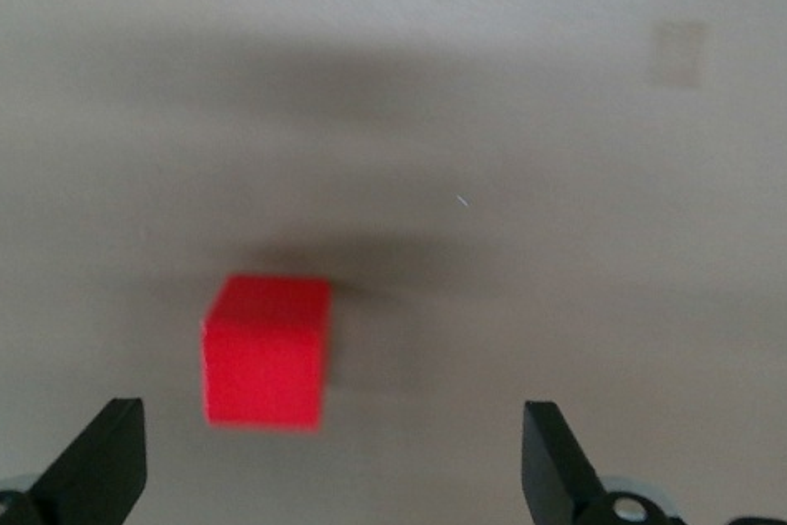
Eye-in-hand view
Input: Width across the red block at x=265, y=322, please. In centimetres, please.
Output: 5.0 cm.
